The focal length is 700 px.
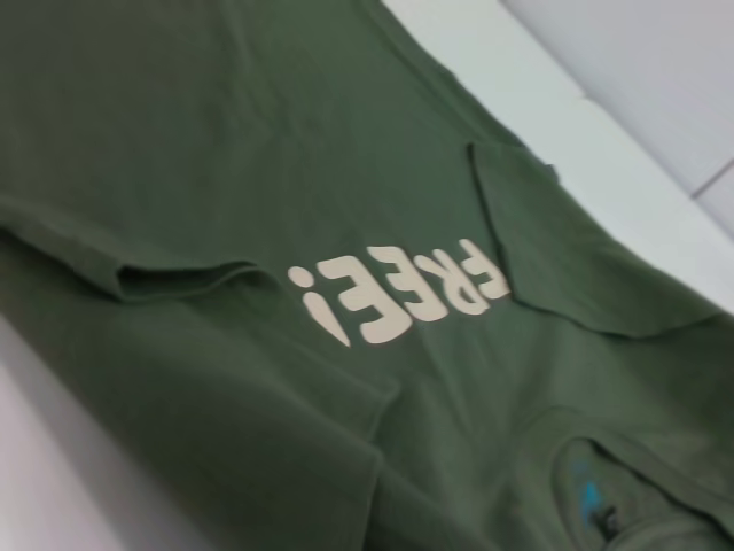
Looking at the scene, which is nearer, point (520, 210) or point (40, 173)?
point (40, 173)

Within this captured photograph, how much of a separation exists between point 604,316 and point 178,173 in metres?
0.314

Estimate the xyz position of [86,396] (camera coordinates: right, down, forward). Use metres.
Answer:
(-0.095, 0.041, 0.246)

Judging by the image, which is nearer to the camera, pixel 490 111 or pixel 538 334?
pixel 538 334

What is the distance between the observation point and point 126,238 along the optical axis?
0.979 feet

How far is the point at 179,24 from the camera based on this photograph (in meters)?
0.450

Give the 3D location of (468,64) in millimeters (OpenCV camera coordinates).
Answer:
(112, -223, 726)

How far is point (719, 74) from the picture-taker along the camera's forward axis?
2.715ft

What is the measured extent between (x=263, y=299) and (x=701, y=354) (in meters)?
0.333

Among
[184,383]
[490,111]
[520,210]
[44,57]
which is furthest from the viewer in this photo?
[490,111]

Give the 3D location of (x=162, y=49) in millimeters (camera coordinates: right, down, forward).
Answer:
(-117, -137, 418)

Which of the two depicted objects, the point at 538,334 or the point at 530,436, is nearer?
the point at 530,436

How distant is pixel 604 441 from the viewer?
1.278 feet

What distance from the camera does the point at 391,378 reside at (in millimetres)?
334

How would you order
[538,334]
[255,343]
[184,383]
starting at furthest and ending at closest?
[538,334] > [255,343] > [184,383]

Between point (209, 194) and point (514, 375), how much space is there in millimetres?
193

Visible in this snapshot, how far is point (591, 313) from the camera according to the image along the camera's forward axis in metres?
0.491

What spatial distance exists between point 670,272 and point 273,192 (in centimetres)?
41.6

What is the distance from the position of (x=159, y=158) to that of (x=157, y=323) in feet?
0.369

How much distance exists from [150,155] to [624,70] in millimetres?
734

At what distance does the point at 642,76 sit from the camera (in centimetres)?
88.5

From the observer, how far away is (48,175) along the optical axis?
301 millimetres

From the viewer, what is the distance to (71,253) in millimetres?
268
